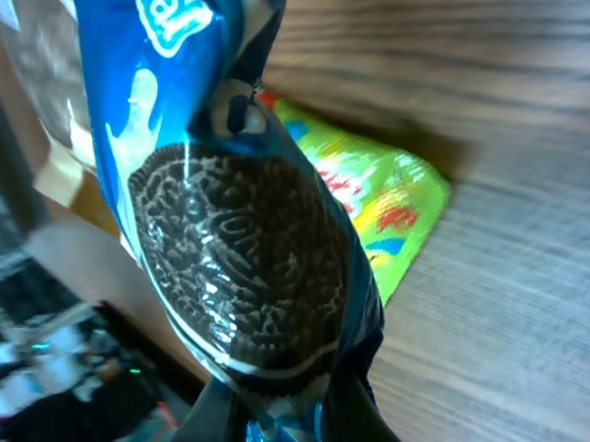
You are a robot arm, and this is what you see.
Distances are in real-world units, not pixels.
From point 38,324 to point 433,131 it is 130in.
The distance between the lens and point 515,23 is 4in.
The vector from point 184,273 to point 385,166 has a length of 4in.
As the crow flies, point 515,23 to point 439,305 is 4in.
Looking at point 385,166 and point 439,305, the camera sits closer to point 385,166.
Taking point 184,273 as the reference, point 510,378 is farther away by 4in.
